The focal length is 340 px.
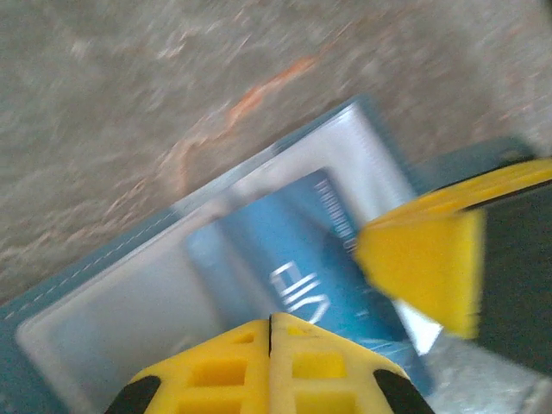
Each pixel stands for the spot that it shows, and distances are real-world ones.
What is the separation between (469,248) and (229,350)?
0.205ft

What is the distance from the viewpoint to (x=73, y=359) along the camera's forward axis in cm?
8.3

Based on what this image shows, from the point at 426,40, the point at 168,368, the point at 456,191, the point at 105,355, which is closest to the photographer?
the point at 168,368

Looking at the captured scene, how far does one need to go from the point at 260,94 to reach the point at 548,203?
9.5cm

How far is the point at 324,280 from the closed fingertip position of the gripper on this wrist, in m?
0.02

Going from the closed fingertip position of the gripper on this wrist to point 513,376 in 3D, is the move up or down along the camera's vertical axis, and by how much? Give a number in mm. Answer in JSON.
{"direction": "down", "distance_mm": 50}

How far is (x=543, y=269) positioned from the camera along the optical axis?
0.08 meters

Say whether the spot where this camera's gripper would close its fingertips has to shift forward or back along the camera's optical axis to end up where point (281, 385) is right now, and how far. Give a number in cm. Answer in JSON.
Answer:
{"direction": "back", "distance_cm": 3.6}

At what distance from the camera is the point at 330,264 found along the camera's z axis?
11.0 centimetres

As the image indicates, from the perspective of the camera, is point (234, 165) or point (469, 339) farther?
point (234, 165)

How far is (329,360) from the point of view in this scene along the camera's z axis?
7.0 centimetres

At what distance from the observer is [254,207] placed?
105 mm

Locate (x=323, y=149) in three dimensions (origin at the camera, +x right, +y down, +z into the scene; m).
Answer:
(0.020, -0.023, 0.134)

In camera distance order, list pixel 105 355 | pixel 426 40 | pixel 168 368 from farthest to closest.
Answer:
pixel 426 40, pixel 105 355, pixel 168 368

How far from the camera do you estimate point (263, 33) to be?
0.14 m

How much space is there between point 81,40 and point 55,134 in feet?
0.10

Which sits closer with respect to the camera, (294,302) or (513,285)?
(513,285)

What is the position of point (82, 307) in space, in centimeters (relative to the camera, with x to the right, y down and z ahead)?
(-4.8, 2.5, 8.6)

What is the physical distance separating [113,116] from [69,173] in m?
0.02

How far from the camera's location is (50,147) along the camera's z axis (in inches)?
3.57

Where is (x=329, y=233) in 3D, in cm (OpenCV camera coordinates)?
(1.9, 0.8, 11.1)

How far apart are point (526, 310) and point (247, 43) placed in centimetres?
12.5

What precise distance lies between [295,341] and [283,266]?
0.03 meters

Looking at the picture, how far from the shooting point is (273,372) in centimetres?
6.2

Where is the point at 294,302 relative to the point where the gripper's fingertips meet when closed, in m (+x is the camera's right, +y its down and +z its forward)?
(0.006, -0.006, 0.010)

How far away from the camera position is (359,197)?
134 millimetres

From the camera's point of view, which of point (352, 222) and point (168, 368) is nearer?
point (168, 368)
